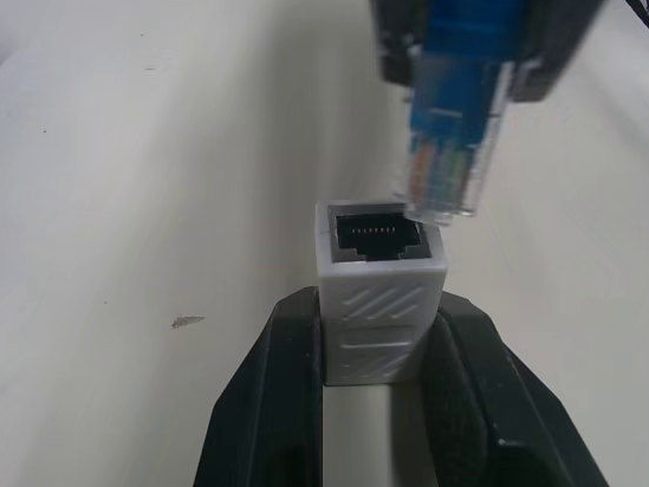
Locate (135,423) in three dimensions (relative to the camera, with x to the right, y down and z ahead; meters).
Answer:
(-0.036, 0.035, 0.088)

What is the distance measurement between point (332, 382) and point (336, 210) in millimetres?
35

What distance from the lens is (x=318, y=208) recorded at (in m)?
0.080

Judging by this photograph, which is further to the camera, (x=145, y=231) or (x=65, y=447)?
(x=145, y=231)

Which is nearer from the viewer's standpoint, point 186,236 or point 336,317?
point 336,317

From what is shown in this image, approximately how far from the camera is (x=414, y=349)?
8.4 centimetres

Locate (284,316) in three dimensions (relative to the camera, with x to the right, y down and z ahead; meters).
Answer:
(-0.007, 0.012, 0.079)

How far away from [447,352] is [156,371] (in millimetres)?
59

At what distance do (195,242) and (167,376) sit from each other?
0.117 feet

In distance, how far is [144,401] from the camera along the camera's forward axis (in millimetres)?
91

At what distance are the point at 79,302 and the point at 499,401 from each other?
3.58 inches

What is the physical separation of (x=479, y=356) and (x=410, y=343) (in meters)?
0.016

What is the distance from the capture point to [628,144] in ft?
0.486

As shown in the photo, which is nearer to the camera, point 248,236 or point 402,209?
point 402,209

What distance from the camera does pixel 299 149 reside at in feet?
0.465

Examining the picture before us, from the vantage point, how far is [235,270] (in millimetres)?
111

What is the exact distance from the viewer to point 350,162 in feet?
0.452

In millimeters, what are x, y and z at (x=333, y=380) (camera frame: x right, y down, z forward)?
(2, 27, 91)

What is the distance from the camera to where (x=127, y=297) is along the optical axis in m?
0.106

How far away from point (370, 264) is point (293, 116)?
0.095m

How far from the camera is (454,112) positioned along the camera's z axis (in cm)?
6.0
